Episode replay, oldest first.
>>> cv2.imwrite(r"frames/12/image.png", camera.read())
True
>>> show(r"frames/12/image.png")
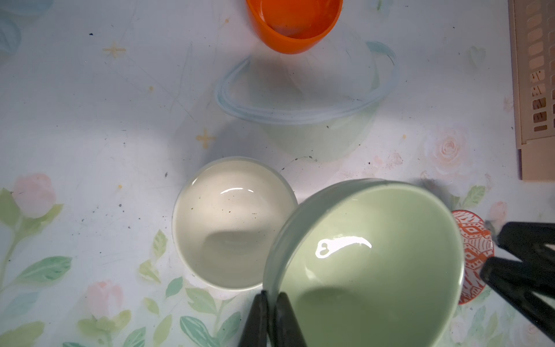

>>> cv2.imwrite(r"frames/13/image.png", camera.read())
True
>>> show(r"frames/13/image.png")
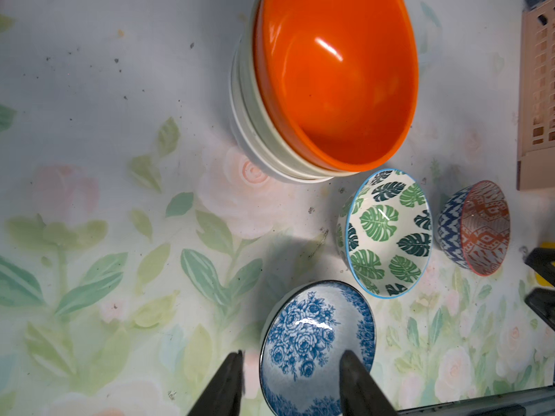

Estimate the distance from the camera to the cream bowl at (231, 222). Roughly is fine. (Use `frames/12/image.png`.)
232mm.

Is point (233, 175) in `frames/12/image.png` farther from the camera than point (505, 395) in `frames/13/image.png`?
No.

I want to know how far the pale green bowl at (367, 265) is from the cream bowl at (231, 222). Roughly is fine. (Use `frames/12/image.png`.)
147mm.

